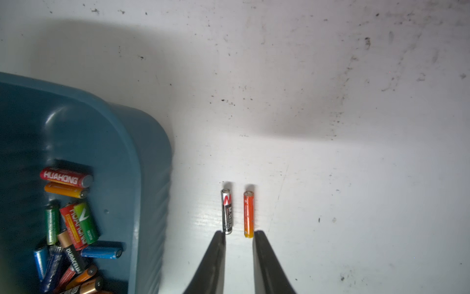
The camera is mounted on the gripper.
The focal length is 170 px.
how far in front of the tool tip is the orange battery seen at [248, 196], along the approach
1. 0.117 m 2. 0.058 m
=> 2
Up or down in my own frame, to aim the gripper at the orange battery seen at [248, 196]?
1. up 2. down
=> 2
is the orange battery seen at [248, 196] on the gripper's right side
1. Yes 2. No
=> 1
